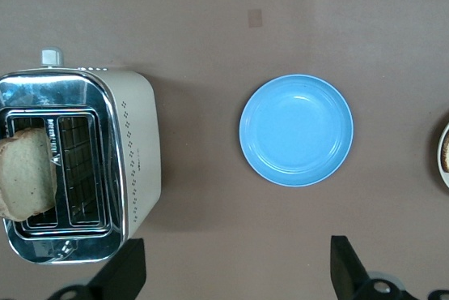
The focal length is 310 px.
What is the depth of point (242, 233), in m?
0.596
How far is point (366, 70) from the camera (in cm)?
55.4
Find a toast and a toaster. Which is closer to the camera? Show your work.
Toast: pixel (27, 174), depth ≈ 36.5 cm
Toaster: pixel (80, 162), depth ≈ 40.7 cm
Comparison: 36.5 < 40.7
Closer: toast
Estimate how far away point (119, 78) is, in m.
0.430
